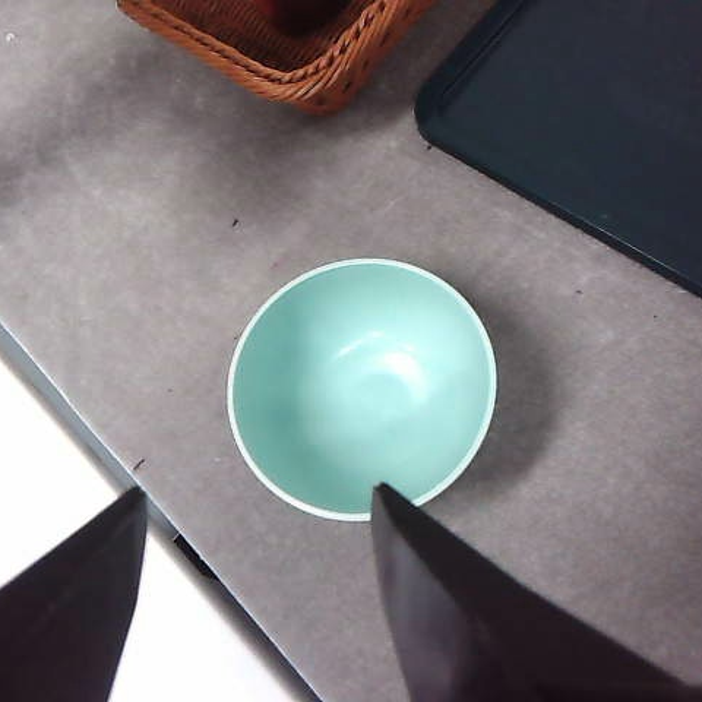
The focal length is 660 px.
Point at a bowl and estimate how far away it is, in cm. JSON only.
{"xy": [363, 380], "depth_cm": 34.5}
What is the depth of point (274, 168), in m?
0.414
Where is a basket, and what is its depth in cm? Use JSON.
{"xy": [313, 72], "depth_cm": 34.7}
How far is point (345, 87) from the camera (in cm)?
38.9
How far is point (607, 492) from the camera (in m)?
0.294
